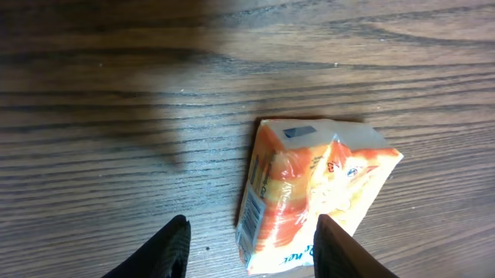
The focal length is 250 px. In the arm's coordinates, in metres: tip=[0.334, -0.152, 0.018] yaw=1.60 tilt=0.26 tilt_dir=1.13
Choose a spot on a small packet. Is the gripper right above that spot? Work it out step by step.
Small packet: pixel (326, 161)
Spot straight below the gripper: (233, 181)
Error right in the picture ≈ 0.030 m
Error up in the picture ≈ 0.025 m
Picture right, in the arm's axes = (cos(yaw), sin(yaw)) = (cos(1.60), sin(1.60)) = (-0.029, 1.000)
Picture up, in the arm's axes = (-sin(yaw), cos(yaw)) = (-1.000, -0.029)
Move = error right × picture right + error up × picture up = 0.030 × (-0.029, 1.000) + 0.025 × (-1.000, -0.029) = (-0.026, 0.029) m
Goal = tip + move = (0.334, -0.152) + (-0.026, 0.029) = (0.308, -0.123) m
Distance to move = √((-0.026)² + 0.029²) = 0.039 m
Lined up (within 0.02 m)? 0.039 ≥ 0.02, so no
